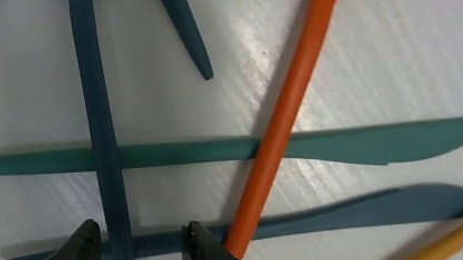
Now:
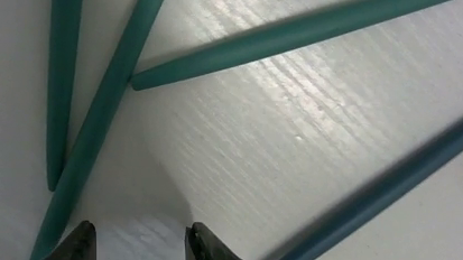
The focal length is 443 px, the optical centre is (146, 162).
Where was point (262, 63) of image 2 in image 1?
[61, 176]
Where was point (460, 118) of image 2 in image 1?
hidden
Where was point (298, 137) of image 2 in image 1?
hidden
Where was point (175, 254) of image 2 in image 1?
out of view
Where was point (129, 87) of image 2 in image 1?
out of view
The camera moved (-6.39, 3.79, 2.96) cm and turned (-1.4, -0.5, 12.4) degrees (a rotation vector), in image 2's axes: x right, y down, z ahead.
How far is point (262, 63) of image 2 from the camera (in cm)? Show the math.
Match in image 1: (61, 176)
Lens distortion: small
With the camera's turn undone = (61, 176) rotated by (1.4, 0.5, -12.4) degrees = (69, 183)
Shift in x = 69 - 262 = -193 px
Pixels from centre = 69 - 146 = -77 px
Depth = (focal length · move right - pixels from centre · move ahead) / shift = (443 · (-6.39) - (-77) · 2.96) / (-193) = (-2830.77 - (-227.92)) / (-193) = -2602.85 / (-193) = 13.5 cm
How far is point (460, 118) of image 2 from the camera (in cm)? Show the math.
Match in image 1: hidden, so can't triangulate
Estimated depth ≈ 14.1 cm
